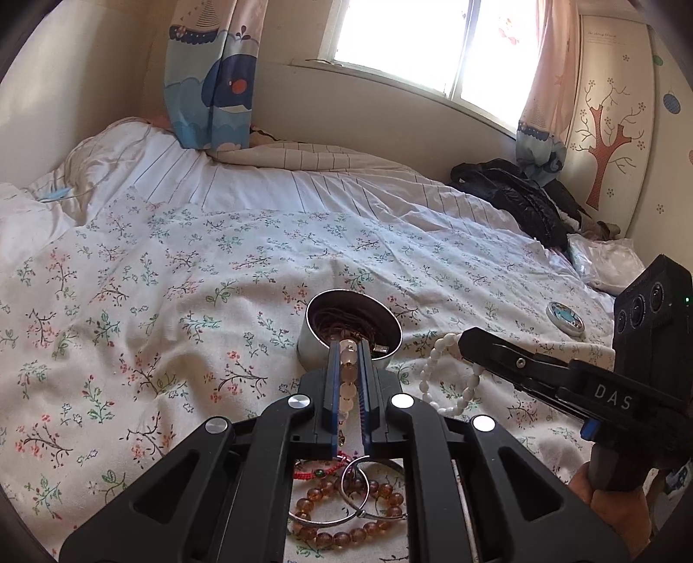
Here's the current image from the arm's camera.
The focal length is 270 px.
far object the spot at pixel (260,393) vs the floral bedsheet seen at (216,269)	the floral bedsheet seen at (216,269)
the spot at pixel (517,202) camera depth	83.1cm
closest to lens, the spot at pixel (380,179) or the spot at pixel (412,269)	the spot at pixel (412,269)
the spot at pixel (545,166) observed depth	105.0cm
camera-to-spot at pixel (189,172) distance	60.4cm
